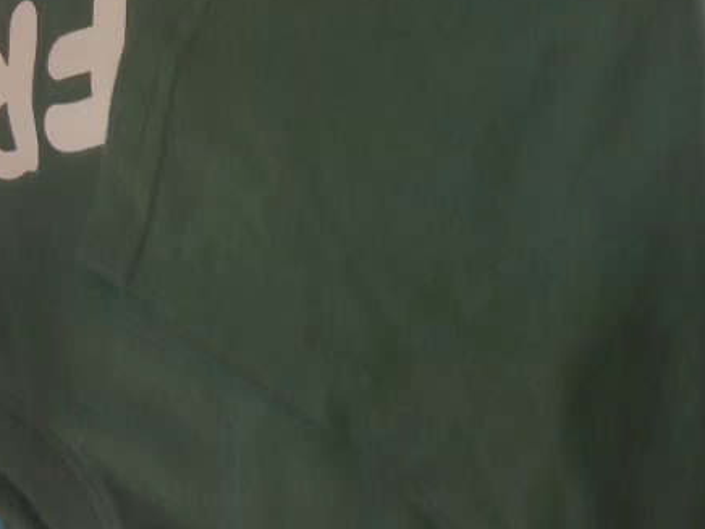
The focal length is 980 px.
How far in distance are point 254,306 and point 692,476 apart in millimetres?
116

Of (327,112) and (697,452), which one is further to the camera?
(327,112)

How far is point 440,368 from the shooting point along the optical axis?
0.216 meters

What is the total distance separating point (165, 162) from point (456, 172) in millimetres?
93

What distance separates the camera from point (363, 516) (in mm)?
229

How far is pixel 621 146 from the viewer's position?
0.193 m

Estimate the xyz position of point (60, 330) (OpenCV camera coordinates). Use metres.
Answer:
(-0.086, 0.020, 0.298)

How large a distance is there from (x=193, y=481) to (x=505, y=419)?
9.6 centimetres

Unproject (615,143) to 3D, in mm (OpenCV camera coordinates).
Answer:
(52, -24, 194)

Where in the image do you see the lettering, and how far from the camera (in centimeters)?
(23, 83), 30.6 centimeters

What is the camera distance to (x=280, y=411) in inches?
9.58

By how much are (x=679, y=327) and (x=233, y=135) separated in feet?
0.408

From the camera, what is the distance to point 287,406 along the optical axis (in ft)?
0.794

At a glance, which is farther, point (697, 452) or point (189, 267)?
point (189, 267)

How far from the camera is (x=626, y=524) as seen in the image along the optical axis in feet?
0.633

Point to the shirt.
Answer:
(445,235)

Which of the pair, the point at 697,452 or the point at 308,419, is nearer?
the point at 697,452

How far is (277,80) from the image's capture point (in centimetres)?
24.6

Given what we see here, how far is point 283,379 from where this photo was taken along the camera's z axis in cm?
24.4
